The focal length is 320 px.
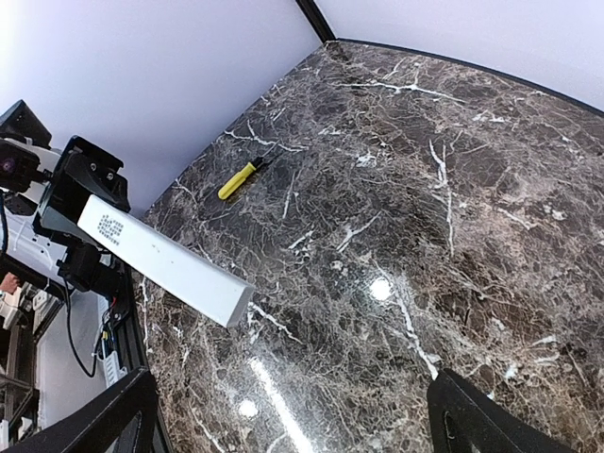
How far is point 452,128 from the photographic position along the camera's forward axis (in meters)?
0.382

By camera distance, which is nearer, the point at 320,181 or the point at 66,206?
the point at 66,206

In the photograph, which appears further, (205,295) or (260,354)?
(260,354)

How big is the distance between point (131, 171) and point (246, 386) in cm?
57.7

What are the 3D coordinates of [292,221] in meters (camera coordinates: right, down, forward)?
(-0.001, -0.008, 0.451)

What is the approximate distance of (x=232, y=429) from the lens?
326 millimetres

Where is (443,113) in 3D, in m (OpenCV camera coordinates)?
(0.212, -0.160, 0.404)

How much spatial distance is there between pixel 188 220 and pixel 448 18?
0.589 m

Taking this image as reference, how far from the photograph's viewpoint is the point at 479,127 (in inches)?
14.15

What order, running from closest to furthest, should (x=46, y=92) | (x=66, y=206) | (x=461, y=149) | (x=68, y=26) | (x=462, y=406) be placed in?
(x=462, y=406)
(x=66, y=206)
(x=461, y=149)
(x=68, y=26)
(x=46, y=92)

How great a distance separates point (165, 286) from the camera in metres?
0.198

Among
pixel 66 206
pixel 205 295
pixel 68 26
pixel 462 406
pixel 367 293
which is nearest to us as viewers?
pixel 462 406

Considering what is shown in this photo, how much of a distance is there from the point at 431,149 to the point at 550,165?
0.156 metres

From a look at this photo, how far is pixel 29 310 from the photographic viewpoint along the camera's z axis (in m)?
1.018

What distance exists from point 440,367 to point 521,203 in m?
0.190

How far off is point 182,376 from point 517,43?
67.3 centimetres

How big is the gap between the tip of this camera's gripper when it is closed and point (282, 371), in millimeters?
267

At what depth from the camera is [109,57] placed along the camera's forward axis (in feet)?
1.778

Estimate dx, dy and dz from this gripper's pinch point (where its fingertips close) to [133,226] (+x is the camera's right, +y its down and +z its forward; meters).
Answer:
(-0.113, -0.052, 0.117)

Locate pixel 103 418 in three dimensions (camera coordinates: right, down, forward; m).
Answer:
(-0.047, 0.048, 0.061)

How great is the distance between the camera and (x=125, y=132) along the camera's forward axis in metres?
0.647

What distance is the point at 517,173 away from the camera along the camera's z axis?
30.2cm

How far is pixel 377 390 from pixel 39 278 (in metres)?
0.887

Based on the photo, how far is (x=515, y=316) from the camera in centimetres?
23.9

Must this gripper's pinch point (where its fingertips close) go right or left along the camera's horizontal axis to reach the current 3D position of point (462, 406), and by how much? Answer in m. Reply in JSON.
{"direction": "right", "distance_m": 0.046}

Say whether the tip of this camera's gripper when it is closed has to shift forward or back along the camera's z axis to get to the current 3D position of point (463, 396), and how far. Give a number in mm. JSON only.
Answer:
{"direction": "back", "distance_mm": 21}

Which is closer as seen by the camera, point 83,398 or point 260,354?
point 260,354
